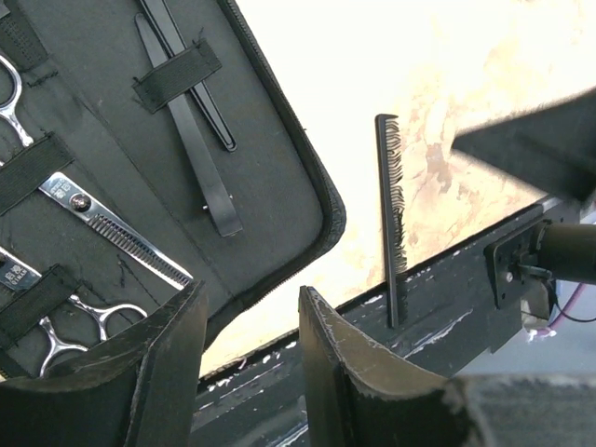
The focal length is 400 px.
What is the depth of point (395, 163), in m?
0.321
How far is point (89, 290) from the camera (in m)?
0.199
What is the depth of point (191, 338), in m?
0.115
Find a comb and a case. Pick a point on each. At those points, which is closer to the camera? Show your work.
Comb: pixel (389, 140), depth ≈ 31.5 cm
Case: pixel (93, 109), depth ≈ 19.6 cm
Depths: 19.6 < 31.5
Closer to the camera: case
